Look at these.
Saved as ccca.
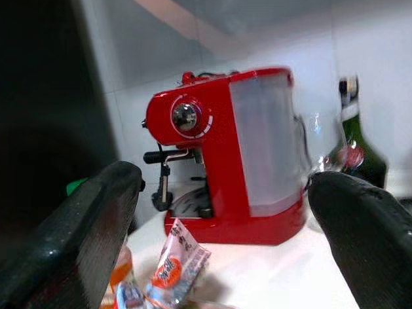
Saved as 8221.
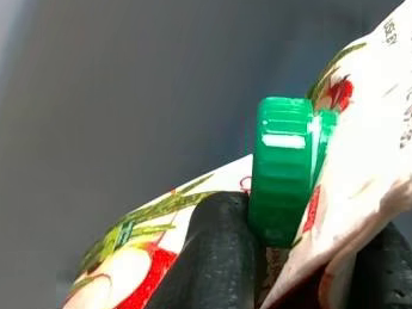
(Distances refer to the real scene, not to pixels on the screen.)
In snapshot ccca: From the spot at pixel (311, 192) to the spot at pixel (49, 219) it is 3 inches.
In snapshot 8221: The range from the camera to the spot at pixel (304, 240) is 3 inches.
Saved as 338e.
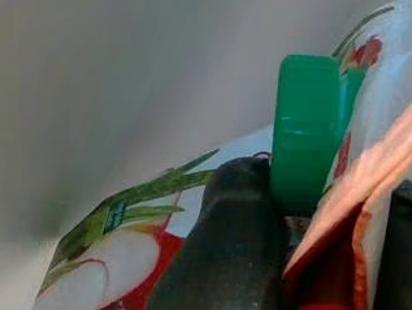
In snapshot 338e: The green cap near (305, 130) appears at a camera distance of 3 inches.
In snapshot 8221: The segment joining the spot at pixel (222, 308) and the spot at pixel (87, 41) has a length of 5 inches.
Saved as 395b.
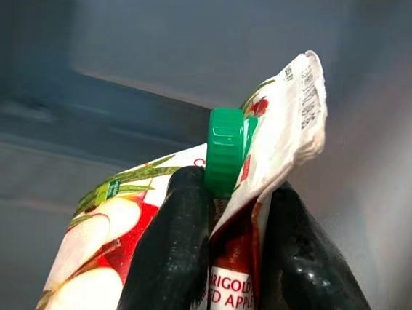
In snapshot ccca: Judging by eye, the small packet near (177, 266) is 9 inches from the camera.
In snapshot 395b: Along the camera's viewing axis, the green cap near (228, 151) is 3 inches out.
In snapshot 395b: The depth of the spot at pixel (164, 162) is 5 inches.
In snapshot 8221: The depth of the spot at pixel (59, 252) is 8 inches.
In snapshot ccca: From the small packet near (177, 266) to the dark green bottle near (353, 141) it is 14 inches.
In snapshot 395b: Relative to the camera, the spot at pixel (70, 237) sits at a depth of 4 inches.
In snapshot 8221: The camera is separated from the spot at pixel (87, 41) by 6 inches.
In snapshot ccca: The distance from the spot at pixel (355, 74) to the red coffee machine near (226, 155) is 12 inches.
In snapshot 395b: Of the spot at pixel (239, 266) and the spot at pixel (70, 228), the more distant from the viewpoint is the spot at pixel (70, 228).
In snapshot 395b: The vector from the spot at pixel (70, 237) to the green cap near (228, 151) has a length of 3 inches.
